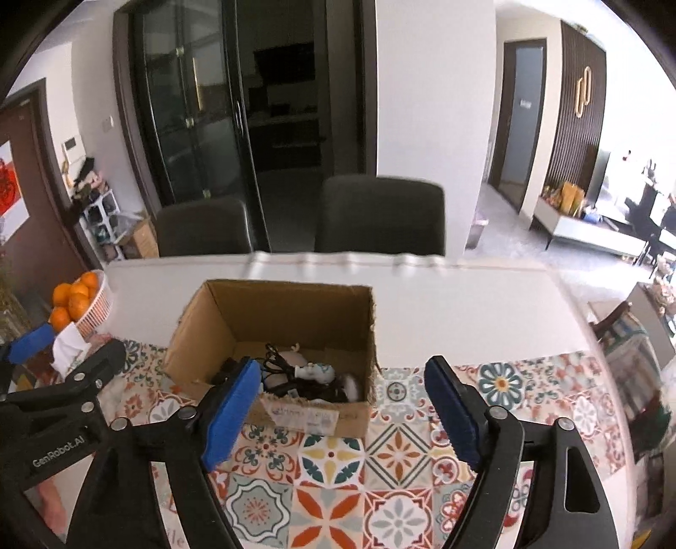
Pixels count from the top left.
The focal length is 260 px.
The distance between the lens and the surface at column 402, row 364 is 40.5 cm.
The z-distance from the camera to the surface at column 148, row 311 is 50.3 cm.
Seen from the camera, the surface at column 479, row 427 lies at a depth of 6.8 cm.
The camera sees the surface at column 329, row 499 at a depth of 25.6 cm.
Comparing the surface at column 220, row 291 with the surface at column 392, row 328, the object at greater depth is the surface at column 392, row 328.
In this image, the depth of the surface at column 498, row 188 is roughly 289.1 cm.
